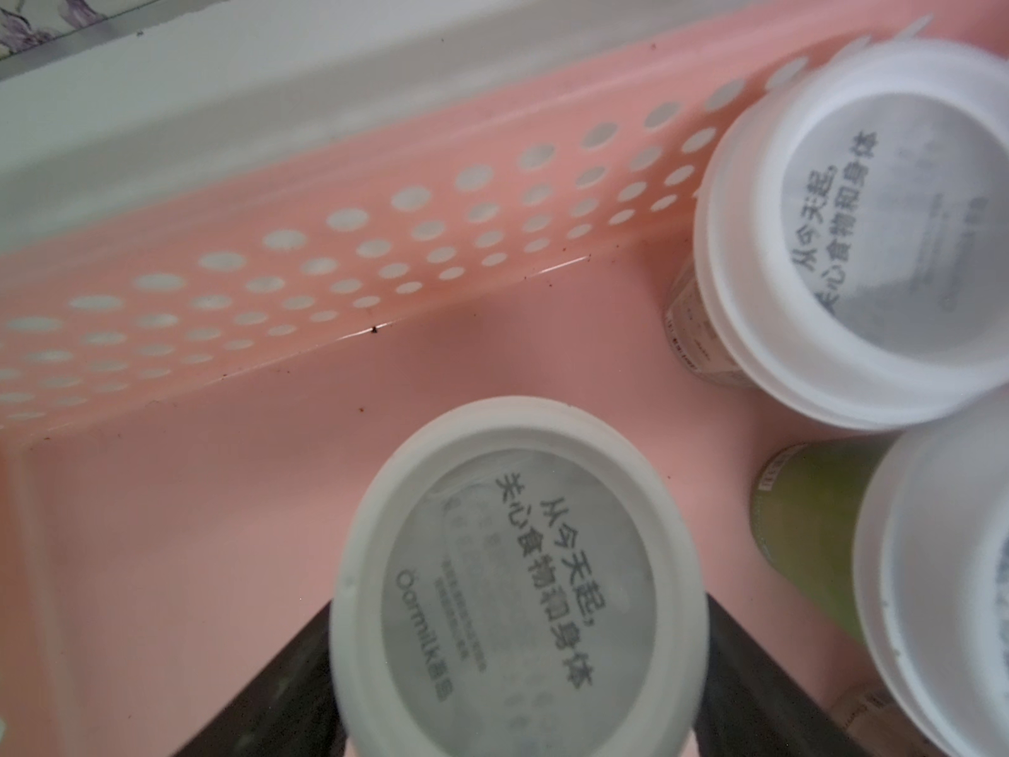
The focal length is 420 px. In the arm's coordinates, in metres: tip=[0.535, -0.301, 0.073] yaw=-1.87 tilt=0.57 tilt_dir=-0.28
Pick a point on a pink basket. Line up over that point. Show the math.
Pink basket: at (137, 534)
Where the gripper would land: (527, 541)
Gap right in the image ~ -0.144 m
Gap up in the image ~ 0.002 m
Image right, in the arm's axes = (cos(yaw), sin(yaw)) = (cos(-1.87), sin(-1.87)) = (-0.295, -0.956)
Image up, in the arm's axes = (-sin(yaw), cos(yaw)) = (0.956, -0.295)
Move = gap right * image right + gap up * image up = -0.144 * (-0.295, -0.956) + 0.002 * (0.956, -0.295) = (0.044, 0.137) m
Goal = tip + move = (0.535, -0.301) + (0.044, 0.137) = (0.579, -0.164) m
Length of the move = sqrt(0.044**2 + 0.137**2) = 0.144 m
Lined up before the move (within 0.02 m)? 0.144 >= 0.02, so no
